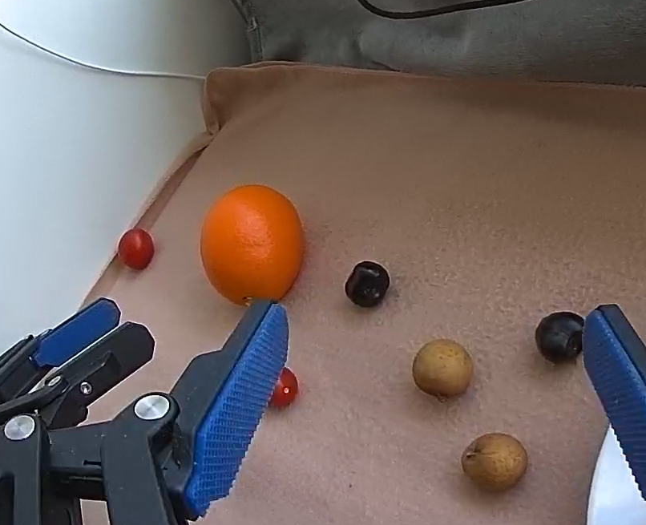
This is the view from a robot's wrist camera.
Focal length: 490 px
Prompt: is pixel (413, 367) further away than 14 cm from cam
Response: Yes.

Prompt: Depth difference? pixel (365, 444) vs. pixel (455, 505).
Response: 3.8 cm.

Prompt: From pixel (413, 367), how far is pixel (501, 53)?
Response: 18.5 cm.

